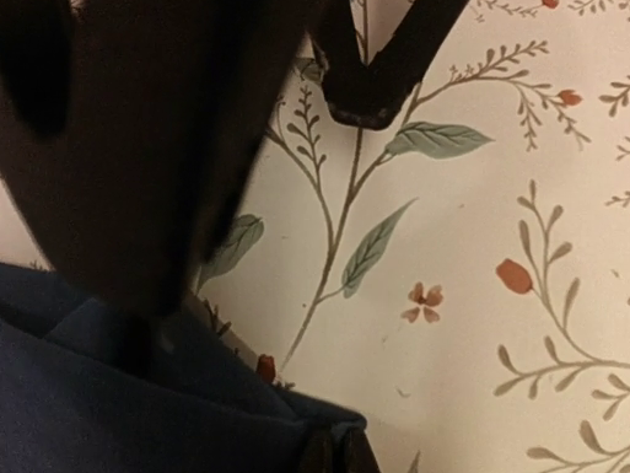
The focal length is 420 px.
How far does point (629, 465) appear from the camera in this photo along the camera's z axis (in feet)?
0.268

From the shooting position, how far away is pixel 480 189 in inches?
4.26

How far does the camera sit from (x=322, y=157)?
11.8 cm

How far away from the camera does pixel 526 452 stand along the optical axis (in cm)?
9.0

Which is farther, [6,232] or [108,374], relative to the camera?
[6,232]

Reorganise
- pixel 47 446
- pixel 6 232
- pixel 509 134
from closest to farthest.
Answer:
pixel 47 446 < pixel 509 134 < pixel 6 232

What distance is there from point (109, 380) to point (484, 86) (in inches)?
5.17

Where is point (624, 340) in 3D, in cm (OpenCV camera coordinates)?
(8.5, 2.9, 9.1)

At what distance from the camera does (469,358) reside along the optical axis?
0.323 feet

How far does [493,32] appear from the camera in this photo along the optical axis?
0.119m

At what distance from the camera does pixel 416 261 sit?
0.107 m

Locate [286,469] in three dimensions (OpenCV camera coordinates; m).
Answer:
(-0.008, 0.058, 0.093)

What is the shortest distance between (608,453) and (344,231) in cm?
9.8

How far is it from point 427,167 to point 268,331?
0.205 feet

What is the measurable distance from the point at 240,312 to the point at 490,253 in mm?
69

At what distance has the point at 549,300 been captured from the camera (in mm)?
98

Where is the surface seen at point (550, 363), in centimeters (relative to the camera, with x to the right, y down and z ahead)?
(6.1, 3.3, 9.4)

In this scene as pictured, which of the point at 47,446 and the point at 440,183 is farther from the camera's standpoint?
the point at 440,183

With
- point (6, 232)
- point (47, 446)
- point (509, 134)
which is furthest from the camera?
point (6, 232)

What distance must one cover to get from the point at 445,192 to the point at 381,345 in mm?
45

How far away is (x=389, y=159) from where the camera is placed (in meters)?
0.115

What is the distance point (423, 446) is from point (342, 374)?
0.029 m

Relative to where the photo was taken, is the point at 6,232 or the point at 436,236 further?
the point at 6,232
